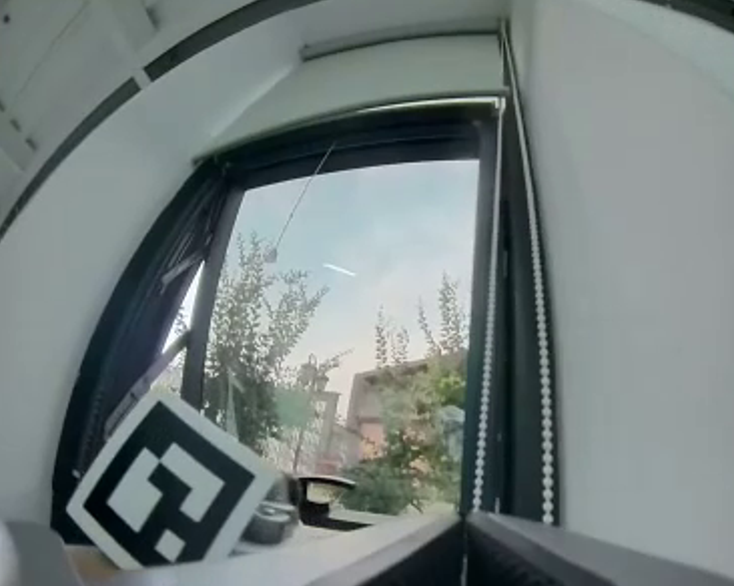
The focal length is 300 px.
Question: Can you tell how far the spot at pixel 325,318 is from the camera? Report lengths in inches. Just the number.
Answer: 24.3

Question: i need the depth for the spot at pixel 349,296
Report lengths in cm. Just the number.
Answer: 61.9

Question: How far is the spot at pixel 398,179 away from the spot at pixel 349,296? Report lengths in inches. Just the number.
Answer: 11.6

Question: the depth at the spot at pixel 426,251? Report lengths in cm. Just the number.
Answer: 59.5

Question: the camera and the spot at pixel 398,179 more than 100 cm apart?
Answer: No

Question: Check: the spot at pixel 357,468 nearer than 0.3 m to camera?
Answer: No

